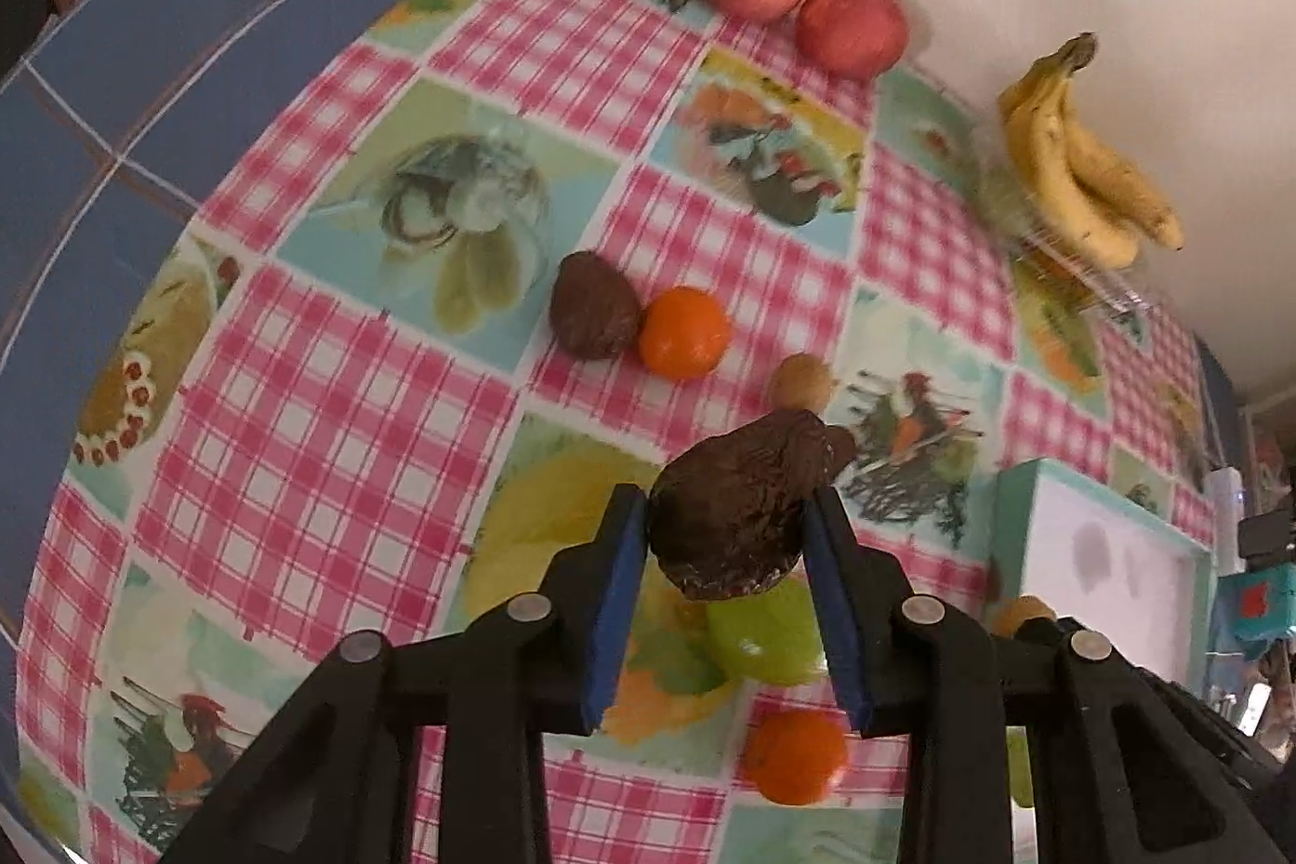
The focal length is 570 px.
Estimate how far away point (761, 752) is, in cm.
16.4
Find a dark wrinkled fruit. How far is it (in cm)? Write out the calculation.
Pixel: (592, 305)
Endpoints: (582, 358), (608, 262)
Apparent span = sqrt((608 - 582)^2 + (358 - 262)^2) = 99 px
Physical span: about 3.6 cm
Depth = focal length * physical span / apparent span = 570 * 3.6 / 99 = 20.7 cm
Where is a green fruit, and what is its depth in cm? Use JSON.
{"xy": [762, 637], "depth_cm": 17.2}
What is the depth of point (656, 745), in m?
0.169
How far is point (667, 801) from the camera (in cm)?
16.0
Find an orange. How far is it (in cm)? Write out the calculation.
Pixel: (685, 326)
Endpoints: (670, 379), (699, 290)
Apparent span = sqrt((699 - 670)^2 + (379 - 290)^2) = 94 px
Physical span: about 3.5 cm
Depth = focal length * physical span / apparent span = 570 * 3.5 / 94 = 21.2 cm
